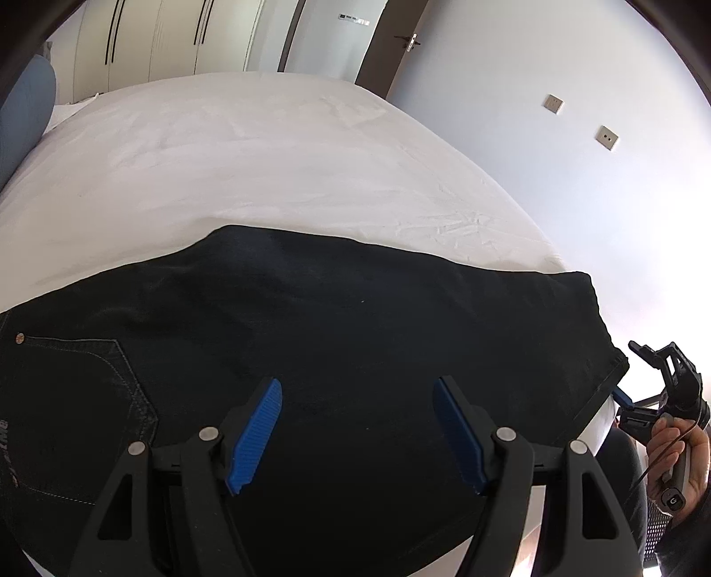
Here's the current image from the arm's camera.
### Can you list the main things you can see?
I can see dark trousers on a white bed, pale cabinets, a brown door, wall plates, a blue cushion-like object, my gripper's fingers, and a hand holding another gripper.

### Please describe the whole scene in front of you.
I'm looking down at a bed with a white sheet, with a dark pair of trousers laid across it. Behind the bed there are pale cabinets and a brown door, with a plain white wall to the right. On the right, a person's hand is holding a black handheld gripper.

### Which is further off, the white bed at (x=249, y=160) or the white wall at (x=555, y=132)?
The white wall.

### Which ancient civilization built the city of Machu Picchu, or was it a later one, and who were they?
Machu Picchu was built by the Inca in the 15th century, so it isn't truly ancient.

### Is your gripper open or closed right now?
It's open.

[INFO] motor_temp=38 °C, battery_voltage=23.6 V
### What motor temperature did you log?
38 °C

